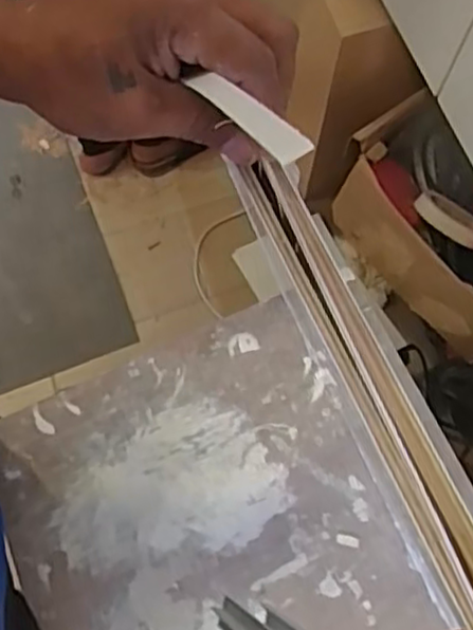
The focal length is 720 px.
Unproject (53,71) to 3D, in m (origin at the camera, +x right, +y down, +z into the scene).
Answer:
(-0.076, -0.101, 0.286)

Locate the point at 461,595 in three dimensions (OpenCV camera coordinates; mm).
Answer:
(83, 101, 286)

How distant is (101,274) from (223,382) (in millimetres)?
707

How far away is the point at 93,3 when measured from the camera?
0.283 metres

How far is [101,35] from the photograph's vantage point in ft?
0.899

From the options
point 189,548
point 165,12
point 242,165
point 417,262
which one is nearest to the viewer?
point 165,12

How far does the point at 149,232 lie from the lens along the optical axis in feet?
4.738

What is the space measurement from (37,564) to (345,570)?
0.298 meters

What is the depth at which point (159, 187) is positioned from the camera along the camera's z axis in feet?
4.776

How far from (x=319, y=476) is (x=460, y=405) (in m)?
0.606

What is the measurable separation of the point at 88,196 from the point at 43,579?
34.59 inches

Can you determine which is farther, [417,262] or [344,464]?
[417,262]

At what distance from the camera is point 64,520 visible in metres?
0.748

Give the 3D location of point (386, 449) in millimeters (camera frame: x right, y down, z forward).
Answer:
(60, 52, 301)

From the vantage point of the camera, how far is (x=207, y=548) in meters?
0.744

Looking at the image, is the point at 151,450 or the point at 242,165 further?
the point at 151,450

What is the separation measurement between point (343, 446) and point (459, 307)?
0.363 meters

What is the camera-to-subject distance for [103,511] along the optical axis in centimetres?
75.3

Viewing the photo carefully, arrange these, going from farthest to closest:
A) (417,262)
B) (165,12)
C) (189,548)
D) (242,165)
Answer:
1. (417,262)
2. (189,548)
3. (242,165)
4. (165,12)

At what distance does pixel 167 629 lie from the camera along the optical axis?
726 mm

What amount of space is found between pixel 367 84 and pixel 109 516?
2.327 feet

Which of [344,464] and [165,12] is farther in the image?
[344,464]

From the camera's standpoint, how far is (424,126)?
1.119 m
